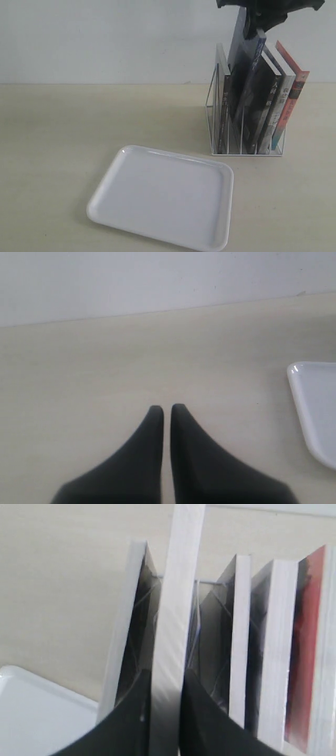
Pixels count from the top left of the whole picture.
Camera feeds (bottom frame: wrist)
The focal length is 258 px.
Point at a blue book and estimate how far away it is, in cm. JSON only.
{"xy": [175, 598], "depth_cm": 9.7}
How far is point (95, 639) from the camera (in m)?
0.406
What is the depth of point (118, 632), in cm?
18.8
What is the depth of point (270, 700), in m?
0.174
